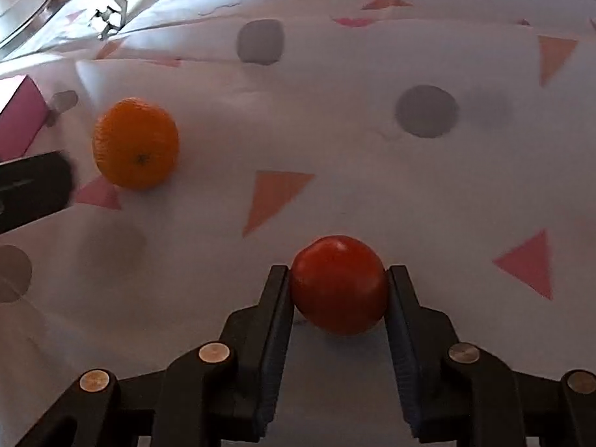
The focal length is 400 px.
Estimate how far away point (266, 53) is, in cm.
21.7
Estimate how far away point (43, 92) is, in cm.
21.2
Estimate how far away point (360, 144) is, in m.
0.177
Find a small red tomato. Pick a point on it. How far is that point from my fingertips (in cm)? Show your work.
Where the fingertips would meet: pixel (341, 279), depth ≈ 12.9 cm
Small red tomato: pixel (340, 292), depth ≈ 10.9 cm
Ahead = object depth - fingertip depth = 10.9 - 12.9 = -2.0 cm
Right of the fingertips ≈ 0.0 cm
Down from the fingertips ≈ -0.2 cm
Total distance = sqrt(ahead^2 + right^2 + down^2) = sqrt((-2.0)^2 + 0.0^2 + (-0.2)^2) = 2.0 cm
